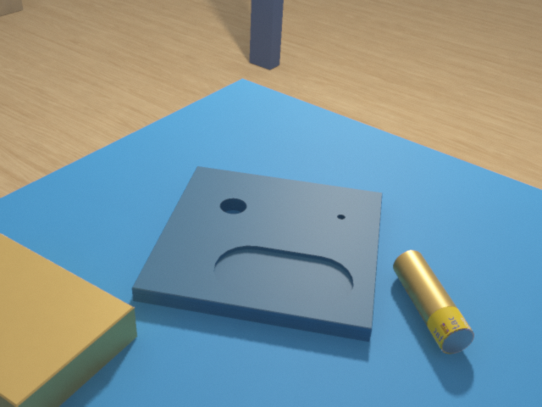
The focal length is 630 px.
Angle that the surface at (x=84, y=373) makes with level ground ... 90°
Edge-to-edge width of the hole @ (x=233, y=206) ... 20 mm
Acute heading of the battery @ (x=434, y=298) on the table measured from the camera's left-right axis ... 76°
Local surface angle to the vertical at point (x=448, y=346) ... 0°
